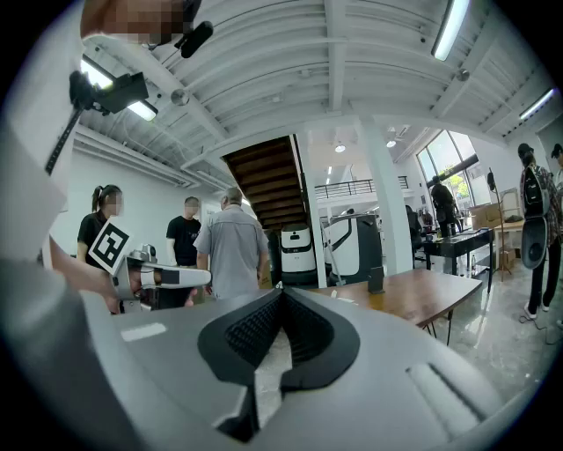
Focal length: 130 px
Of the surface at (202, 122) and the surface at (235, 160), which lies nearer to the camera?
the surface at (202, 122)
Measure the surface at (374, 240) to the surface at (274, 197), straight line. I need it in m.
about 2.0 meters
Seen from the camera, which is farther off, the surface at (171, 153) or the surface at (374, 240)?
the surface at (171, 153)
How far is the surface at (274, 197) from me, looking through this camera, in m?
about 2.8 meters
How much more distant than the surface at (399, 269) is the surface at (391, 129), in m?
about 2.3 meters
